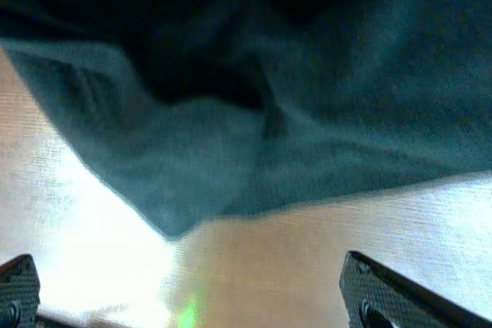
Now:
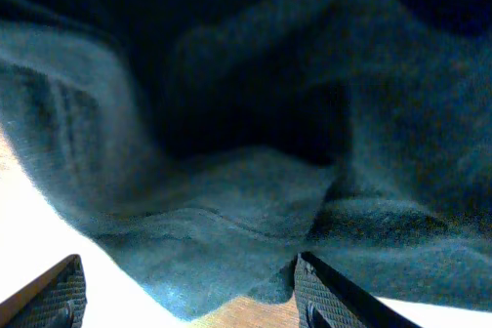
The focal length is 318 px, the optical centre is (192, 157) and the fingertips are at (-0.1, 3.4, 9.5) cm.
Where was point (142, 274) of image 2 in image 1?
[142, 202]
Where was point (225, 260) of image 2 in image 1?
[200, 185]
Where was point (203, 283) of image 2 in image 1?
[187, 205]
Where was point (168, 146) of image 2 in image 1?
[159, 95]
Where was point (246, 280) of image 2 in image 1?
[216, 201]
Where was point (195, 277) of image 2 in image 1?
[180, 201]
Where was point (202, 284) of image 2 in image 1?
[186, 206]
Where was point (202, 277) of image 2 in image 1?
[185, 200]
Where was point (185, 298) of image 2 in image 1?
[174, 218]
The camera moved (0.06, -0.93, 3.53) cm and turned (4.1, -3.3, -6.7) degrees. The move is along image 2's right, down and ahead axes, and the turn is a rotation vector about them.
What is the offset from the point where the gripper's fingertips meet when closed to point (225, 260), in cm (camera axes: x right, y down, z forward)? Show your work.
Same point in image 1: (200, 185)
Lens distortion: small
Without the rotation = (200, 185) rotated by (-4.1, 3.3, 6.7) degrees = (214, 210)
Parallax in y = 210 - 260 = -50 px
Pixels from centre = 210 - 157 = 53 px
Depth = (focal length * move down - pixels from centre * move ahead) / parallax = (318 * (-0.93) - 53 * 3.53) / (-50) = (-295.74 - 187.09) / (-50) = -482.83 / (-50) = 9.7 cm
Right of the camera = (x - centre x) * depth / focal length = (225 - 192) * 9.7 / 318 = 1.0 cm
Down from the camera = (y - centre y) * depth / focal length = (260 - 157) * 9.7 / 318 = 3.1 cm
Offset = (right, down, depth) - fingertips = (1.0, 3.1, 9.7) - (-0.1, 3.4, 9.5) = (1.1, -0.3, 0.2) cm
Between the fingers? yes
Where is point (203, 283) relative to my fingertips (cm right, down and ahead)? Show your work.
Same point in image 1: (187, 205)
Lens distortion: small
Without the rotation = (187, 205) rotated by (-4.1, 3.3, 6.7) degrees = (198, 229)
Parallax in y = 229 - 283 = -54 px
Pixels from centre = 229 - 157 = 72 px
Depth = (focal length * move down - pixels from centre * move ahead) / parallax = (318 * (-0.93) - 72 * 3.53) / (-54) = (-295.74 - 254.16) / (-54) = -549.9 / (-54) = 10.2 cm
Right of the camera = (x - centre x) * depth / focal length = (203 - 192) * 10.2 / 318 = 0.4 cm
Down from the camera = (y - centre y) * depth / focal length = (283 - 157) * 10.2 / 318 = 4.0 cm
Offset = (right, down, depth) - fingertips = (0.4, 4.0, 10.2) - (-0.1, 3.4, 9.5) = (0.5, 0.6, 0.7) cm
Between the fingers? yes
